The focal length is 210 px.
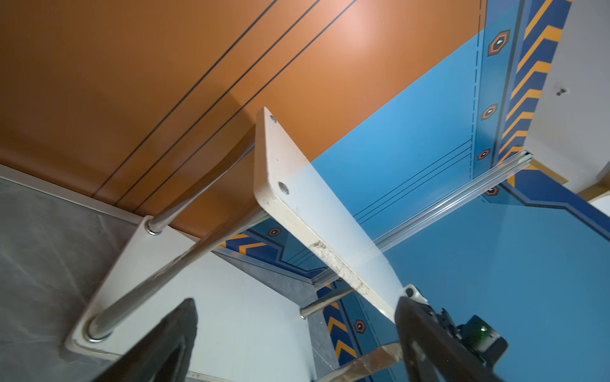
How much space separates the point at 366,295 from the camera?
261 millimetres

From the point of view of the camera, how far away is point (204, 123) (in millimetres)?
382

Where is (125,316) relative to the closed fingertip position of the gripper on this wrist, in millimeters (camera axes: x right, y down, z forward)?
(-198, 89, 153)

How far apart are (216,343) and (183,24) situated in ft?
1.533

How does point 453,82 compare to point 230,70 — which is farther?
point 453,82

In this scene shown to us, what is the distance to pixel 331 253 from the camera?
209 mm

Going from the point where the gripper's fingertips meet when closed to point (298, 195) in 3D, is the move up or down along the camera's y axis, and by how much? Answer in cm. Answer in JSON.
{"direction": "up", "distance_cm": 4.4}

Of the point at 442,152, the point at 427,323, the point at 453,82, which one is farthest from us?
the point at 442,152

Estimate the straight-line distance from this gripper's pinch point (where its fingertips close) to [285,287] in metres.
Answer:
0.716

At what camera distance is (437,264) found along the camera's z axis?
2.617ft

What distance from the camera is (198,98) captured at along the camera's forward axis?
0.352 metres

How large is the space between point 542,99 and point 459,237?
1.501ft

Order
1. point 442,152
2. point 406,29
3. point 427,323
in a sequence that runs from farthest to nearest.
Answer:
point 442,152
point 406,29
point 427,323

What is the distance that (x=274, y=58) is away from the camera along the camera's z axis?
344mm

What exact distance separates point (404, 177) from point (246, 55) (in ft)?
1.877

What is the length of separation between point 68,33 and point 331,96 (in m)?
0.381

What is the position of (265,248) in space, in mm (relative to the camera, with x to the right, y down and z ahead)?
(-106, 190, 715)

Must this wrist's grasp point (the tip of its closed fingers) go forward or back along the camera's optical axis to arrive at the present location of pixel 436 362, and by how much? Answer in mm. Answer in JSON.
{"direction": "back", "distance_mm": 24}

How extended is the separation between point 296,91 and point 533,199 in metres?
0.897

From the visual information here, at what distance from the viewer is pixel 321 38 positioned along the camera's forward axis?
1.135 feet

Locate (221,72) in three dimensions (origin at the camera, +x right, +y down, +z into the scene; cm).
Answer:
(-11.9, -16.9, 33.7)

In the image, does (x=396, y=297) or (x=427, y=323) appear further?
(x=396, y=297)

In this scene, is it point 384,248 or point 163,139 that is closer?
point 163,139

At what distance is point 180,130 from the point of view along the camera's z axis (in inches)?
14.87

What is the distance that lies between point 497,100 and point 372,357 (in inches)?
26.40

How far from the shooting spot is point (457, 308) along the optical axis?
2.357 ft

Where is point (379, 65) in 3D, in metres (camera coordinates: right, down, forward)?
(0.157, -0.217, 0.406)
